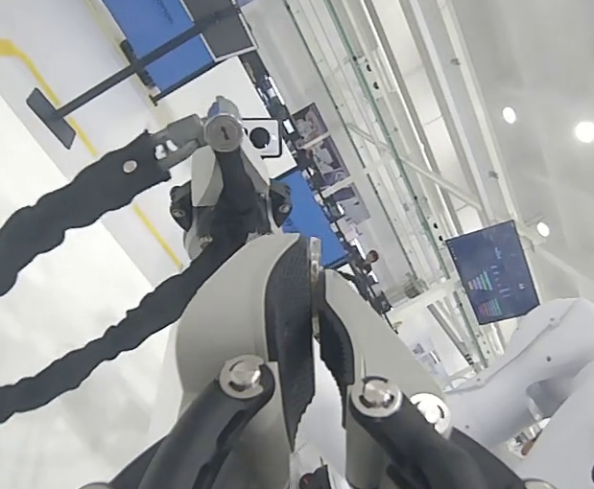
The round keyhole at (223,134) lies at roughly 0.24 m from the camera.
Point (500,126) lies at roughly 4.92 m from the camera.
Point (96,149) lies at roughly 2.84 m from the camera.
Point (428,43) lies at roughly 4.68 m from the camera.
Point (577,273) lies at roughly 4.75 m from the camera.
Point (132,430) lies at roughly 0.49 m from the camera.
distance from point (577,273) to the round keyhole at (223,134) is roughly 5.45 m
